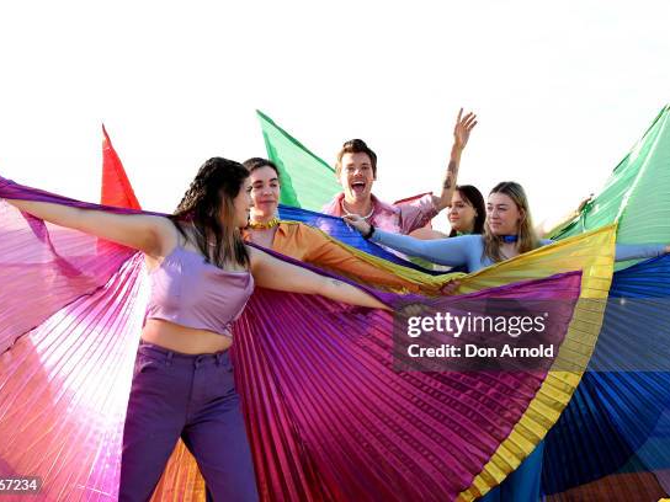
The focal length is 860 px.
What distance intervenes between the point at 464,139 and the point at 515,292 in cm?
137

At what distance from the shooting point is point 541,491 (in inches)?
172

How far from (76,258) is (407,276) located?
1412 millimetres

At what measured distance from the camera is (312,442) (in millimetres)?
3466

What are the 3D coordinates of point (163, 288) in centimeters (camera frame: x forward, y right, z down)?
(280, -56, 12)

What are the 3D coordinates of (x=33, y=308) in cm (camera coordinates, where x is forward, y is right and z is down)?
(321, -112, 21)

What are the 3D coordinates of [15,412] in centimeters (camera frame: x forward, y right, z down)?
(316, -117, 60)

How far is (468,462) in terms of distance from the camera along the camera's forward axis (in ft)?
11.1

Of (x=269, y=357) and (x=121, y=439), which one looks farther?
(x=269, y=357)

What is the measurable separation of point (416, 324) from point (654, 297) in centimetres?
147

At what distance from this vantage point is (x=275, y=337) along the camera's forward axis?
137 inches

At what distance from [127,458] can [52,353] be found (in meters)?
0.66

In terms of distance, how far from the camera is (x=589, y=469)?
4.40 metres

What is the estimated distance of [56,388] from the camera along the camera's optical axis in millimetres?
3176

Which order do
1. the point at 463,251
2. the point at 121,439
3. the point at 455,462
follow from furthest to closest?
the point at 463,251
the point at 455,462
the point at 121,439

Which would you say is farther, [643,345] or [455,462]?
[643,345]

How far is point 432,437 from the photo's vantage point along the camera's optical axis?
3438 millimetres

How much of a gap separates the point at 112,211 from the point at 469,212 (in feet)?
7.17

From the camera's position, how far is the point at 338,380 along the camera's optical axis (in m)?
3.51

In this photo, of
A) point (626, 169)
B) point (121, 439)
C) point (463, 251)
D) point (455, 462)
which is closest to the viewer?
point (121, 439)

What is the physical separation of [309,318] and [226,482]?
91 cm

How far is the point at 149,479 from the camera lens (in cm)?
279

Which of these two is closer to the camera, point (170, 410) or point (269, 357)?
point (170, 410)
